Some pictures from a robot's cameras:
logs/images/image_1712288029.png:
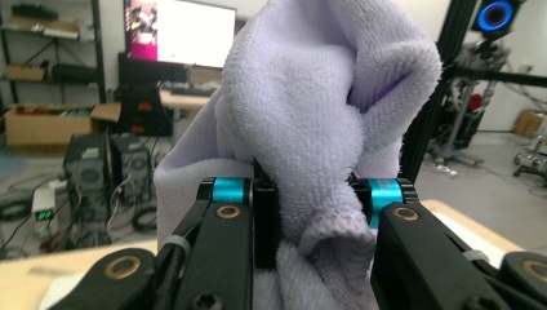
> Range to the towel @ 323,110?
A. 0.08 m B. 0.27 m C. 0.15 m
A. 0.08 m
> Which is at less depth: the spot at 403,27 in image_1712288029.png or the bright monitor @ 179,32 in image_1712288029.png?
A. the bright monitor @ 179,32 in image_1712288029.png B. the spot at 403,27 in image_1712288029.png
B. the spot at 403,27 in image_1712288029.png
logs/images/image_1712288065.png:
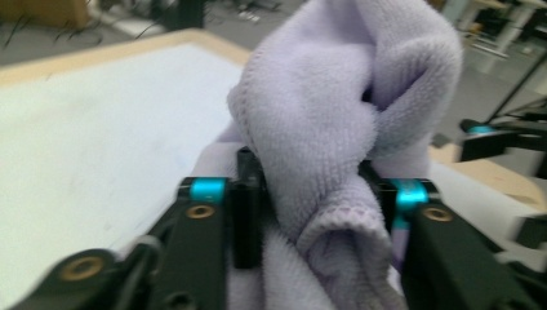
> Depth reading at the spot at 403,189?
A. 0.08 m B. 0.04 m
A. 0.08 m
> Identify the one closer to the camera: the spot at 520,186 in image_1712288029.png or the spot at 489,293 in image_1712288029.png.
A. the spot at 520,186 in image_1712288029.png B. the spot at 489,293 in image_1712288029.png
B. the spot at 489,293 in image_1712288029.png
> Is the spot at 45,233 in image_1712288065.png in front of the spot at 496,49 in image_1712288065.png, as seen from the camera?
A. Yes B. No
A. Yes
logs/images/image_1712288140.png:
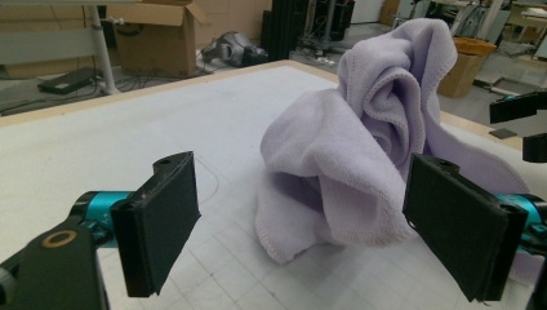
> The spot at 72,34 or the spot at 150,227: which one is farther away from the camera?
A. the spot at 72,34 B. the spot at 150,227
A. the spot at 72,34
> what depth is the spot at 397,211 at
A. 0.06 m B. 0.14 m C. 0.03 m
B. 0.14 m
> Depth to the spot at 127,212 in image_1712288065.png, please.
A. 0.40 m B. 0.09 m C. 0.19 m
C. 0.19 m
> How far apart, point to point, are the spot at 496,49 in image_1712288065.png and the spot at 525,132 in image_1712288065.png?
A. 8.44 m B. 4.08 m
B. 4.08 m
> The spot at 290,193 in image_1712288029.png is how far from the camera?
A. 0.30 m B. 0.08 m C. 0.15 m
B. 0.08 m
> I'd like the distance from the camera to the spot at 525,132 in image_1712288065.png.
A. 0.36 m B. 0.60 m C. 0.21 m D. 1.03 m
C. 0.21 m
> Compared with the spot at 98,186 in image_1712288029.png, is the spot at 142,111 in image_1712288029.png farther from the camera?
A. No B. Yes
B. Yes
